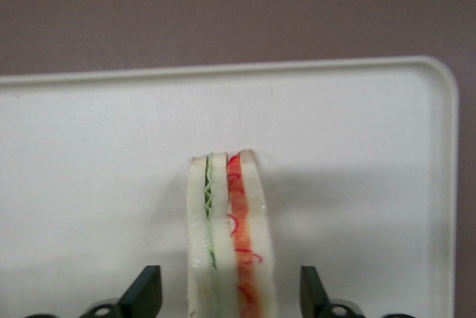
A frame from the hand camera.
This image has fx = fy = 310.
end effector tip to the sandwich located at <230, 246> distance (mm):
16
